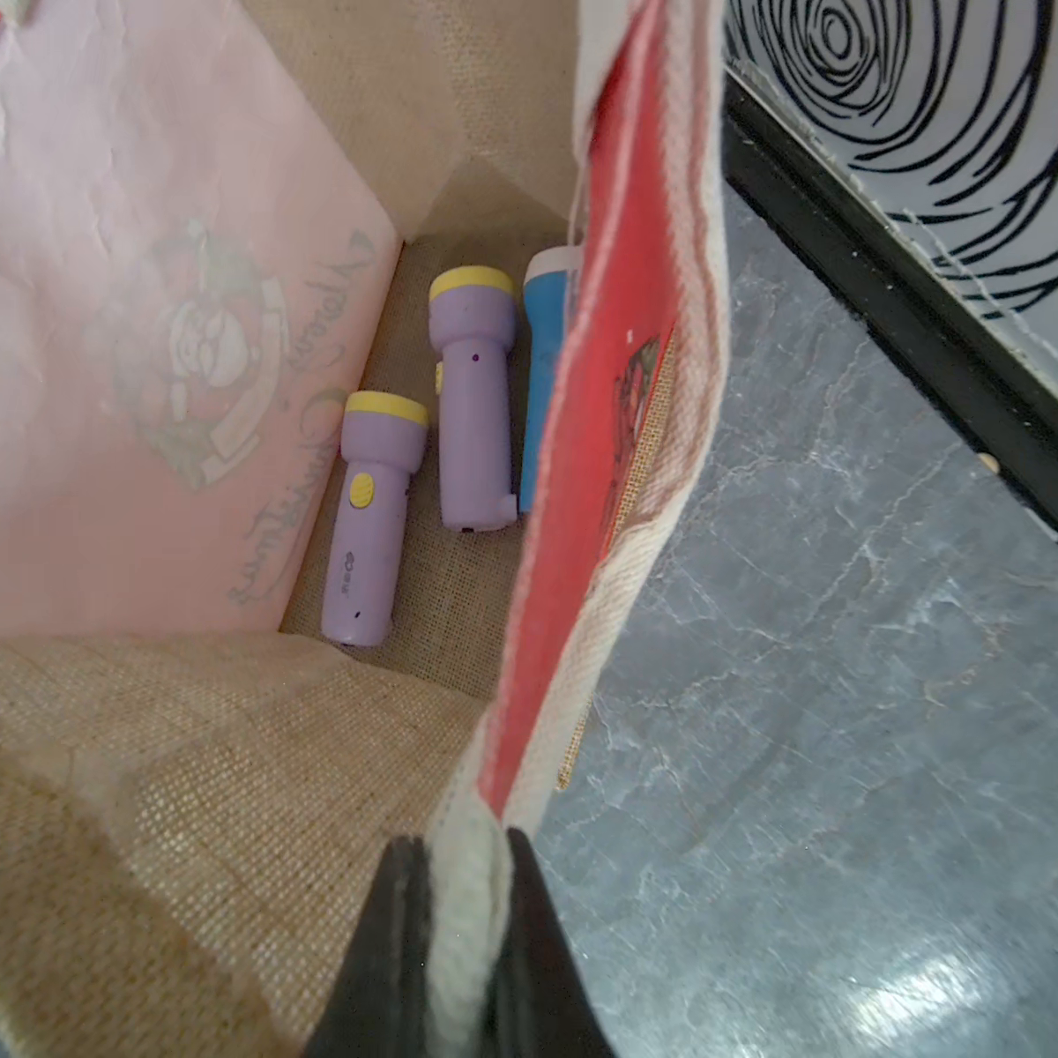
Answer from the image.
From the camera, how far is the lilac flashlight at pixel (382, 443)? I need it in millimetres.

293 mm

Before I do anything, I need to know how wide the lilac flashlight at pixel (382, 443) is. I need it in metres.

0.033 m

